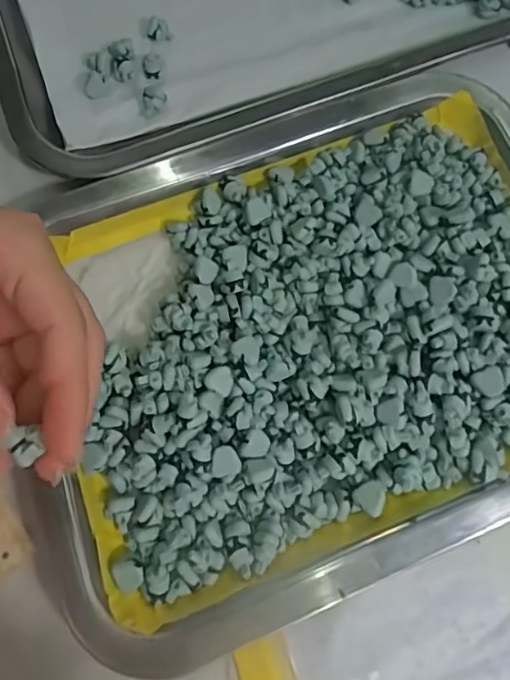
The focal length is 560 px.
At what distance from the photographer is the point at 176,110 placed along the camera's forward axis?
0.858 feet

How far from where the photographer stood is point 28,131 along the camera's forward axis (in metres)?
0.248

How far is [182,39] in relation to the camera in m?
0.270

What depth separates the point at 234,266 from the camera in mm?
243

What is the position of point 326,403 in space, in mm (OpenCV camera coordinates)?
(29, 24, 244)

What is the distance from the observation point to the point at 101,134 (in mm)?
257

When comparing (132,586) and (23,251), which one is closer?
(23,251)

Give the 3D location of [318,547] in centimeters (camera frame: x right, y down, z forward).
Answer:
(2.4, 7.7, 23.8)

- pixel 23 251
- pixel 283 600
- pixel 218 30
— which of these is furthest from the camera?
pixel 218 30

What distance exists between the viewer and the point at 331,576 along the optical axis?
0.761 feet

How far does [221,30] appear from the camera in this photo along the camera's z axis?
27.0 centimetres

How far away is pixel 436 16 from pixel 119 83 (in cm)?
17.9

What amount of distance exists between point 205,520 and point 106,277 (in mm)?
113

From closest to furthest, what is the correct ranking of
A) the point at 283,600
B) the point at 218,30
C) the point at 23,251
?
the point at 23,251 < the point at 283,600 < the point at 218,30

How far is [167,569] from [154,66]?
0.748 feet

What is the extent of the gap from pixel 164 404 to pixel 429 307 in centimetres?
11.9

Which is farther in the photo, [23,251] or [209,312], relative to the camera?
[209,312]

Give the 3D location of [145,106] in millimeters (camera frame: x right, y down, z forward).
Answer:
(-54, -115, 256)

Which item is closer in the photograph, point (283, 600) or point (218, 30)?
point (283, 600)

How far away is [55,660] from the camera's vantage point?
24.0 cm

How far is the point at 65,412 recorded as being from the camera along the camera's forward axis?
0.572 ft

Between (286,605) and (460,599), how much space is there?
0.234 ft

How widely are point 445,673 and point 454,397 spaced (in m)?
0.102
